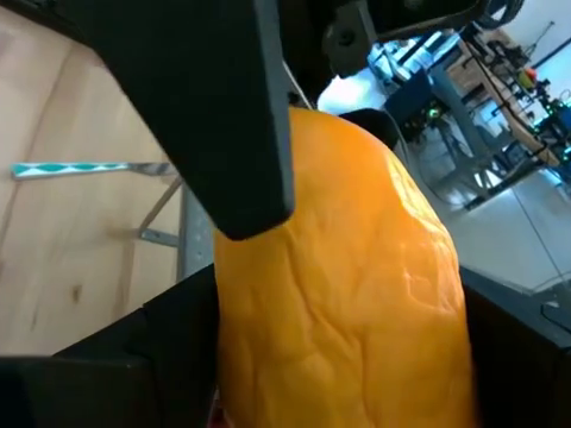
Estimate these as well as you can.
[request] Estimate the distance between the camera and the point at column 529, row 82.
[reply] about 334 cm
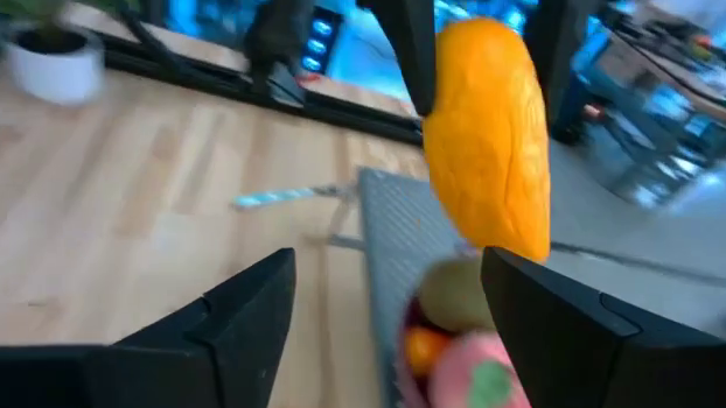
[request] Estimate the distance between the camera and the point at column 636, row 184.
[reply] about 309 cm
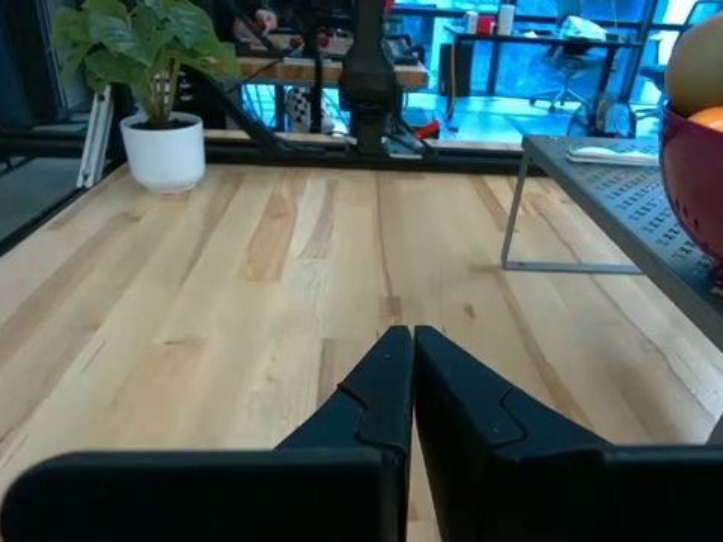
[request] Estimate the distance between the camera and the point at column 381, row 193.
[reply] about 67 cm
